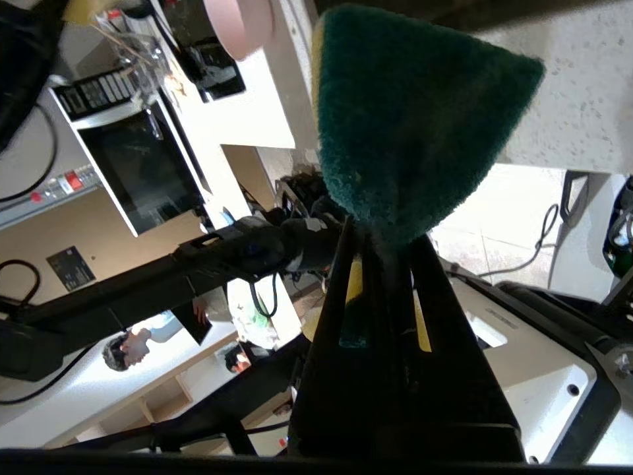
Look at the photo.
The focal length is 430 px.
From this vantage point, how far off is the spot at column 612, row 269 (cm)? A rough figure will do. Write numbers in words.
Ninety-seven centimetres.

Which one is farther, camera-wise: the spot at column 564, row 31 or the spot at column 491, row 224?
The spot at column 491, row 224.

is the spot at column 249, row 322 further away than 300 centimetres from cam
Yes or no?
No.

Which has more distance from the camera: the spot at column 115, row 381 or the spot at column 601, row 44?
The spot at column 115, row 381.

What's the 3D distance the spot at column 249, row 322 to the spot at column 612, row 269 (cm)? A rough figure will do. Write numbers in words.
One hundred twenty-five centimetres.

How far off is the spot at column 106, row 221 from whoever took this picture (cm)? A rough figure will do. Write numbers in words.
Three hundred ten centimetres.

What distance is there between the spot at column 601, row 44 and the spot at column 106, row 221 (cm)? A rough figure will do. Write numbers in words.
Three hundred thirty-one centimetres.

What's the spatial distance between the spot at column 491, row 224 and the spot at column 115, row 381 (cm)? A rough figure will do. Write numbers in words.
Two hundred eighty-eight centimetres.

